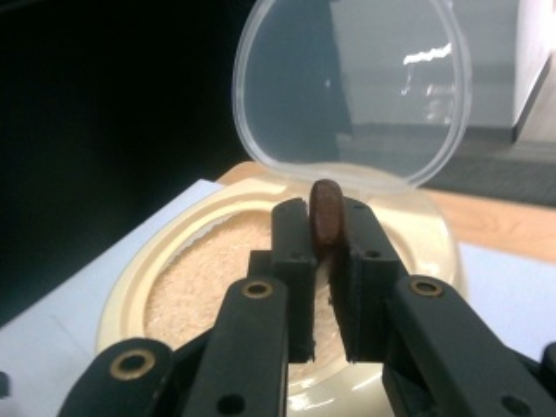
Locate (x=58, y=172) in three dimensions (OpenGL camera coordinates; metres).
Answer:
(-0.620, 0.101, -1.072)

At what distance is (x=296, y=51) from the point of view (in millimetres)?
233

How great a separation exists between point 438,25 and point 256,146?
144 millimetres

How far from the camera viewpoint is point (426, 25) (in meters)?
0.172

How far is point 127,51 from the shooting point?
44.14 inches

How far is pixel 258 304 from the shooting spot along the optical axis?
0.067 metres

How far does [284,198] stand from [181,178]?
1.140 metres

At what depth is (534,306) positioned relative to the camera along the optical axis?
0.970 feet

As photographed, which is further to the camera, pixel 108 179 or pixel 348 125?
pixel 108 179

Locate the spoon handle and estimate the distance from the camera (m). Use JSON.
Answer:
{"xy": [325, 216], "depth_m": 0.091}

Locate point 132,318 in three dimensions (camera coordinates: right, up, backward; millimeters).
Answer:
(-78, -60, -205)

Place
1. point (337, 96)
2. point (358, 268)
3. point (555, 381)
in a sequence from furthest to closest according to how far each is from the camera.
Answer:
point (337, 96) → point (358, 268) → point (555, 381)

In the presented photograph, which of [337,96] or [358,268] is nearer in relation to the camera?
[358,268]

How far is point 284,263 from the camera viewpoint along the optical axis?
0.079 m

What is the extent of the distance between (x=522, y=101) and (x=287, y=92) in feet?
5.681

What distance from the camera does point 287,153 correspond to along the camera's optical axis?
0.261 metres

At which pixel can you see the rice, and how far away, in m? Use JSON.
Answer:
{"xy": [209, 287], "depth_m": 0.229}

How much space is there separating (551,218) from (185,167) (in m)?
1.148

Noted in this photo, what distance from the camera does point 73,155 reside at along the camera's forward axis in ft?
3.576
